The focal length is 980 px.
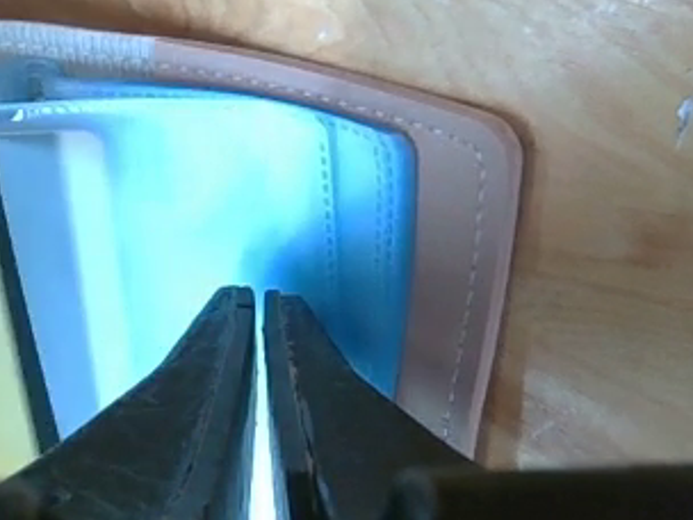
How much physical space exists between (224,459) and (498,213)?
0.051 metres

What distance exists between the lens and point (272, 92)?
13.8cm

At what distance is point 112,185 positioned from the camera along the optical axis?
15.6 centimetres

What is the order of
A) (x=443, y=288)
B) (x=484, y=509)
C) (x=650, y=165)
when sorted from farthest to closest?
(x=443, y=288)
(x=650, y=165)
(x=484, y=509)

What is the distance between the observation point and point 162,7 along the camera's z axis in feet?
0.482

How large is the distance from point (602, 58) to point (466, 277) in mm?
36

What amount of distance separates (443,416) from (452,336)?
0.014 m

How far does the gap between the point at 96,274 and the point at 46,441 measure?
0.034m

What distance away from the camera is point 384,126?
0.129 metres

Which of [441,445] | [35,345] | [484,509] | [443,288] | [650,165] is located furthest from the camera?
[35,345]

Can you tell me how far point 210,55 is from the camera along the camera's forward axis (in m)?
0.141

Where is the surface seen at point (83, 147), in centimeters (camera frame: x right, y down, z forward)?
(-4.2, -1.8, 15.2)

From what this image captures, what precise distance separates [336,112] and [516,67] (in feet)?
0.090

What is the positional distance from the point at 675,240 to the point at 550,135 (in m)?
0.018

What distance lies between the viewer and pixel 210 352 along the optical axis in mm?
113

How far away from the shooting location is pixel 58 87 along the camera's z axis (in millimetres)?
152

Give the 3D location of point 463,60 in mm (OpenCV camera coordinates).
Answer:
(14, -24, 120)

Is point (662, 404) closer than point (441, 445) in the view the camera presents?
No

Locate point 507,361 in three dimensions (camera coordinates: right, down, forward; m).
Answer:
(0.022, 0.014, 0.137)

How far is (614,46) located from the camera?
0.108 metres

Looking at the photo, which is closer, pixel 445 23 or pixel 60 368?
pixel 445 23

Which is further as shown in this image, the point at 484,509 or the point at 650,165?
the point at 650,165

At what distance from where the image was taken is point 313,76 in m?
0.133
